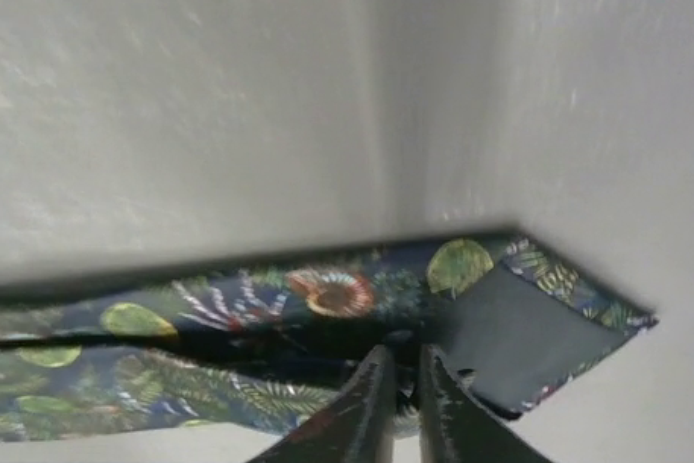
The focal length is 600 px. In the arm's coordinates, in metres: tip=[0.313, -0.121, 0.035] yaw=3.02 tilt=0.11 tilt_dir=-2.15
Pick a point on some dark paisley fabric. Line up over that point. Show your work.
Dark paisley fabric: pixel (214, 346)
Spot straight below the gripper: (405, 317)
Gap right in the image ≈ -0.053 m
Gap up in the image ≈ -0.011 m
Image right, in the arm's axes = (cos(yaw), sin(yaw)) = (cos(3.02), sin(3.02)) = (-0.993, 0.121)
Image up, in the arm's axes = (-sin(yaw), cos(yaw)) = (-0.121, -0.993)
Move = gap right · image right + gap up · image up = -0.053 · (-0.993, 0.121) + (-0.011) · (-0.121, -0.993) = (0.054, 0.005) m
New position = tip + move = (0.313, -0.121) + (0.054, 0.005) = (0.367, -0.116) m
Distance to move = √(0.054² + 0.005²) = 0.054 m
Lined up already (within 0.02 m)? 0.054 ≥ 0.02, so no
